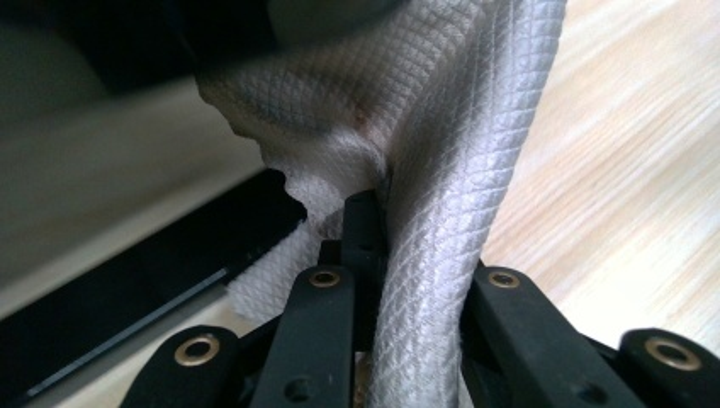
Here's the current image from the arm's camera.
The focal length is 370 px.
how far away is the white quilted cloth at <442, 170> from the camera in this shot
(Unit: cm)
7.5
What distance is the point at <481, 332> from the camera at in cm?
7.1
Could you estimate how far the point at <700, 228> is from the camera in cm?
13.2
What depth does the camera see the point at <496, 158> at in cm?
7.4
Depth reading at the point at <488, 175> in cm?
7.3
